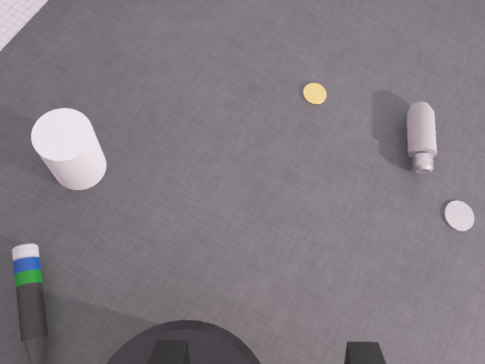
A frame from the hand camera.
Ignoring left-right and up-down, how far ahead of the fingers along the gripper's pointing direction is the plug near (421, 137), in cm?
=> 23.6 cm.
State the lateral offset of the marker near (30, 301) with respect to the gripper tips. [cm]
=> 13.8 cm left.
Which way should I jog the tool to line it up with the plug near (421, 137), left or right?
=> Right.
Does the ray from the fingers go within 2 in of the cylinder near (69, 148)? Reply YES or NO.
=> NO.
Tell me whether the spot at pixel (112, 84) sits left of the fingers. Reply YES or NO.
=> YES.
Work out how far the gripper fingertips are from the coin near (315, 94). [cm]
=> 27.6 cm.
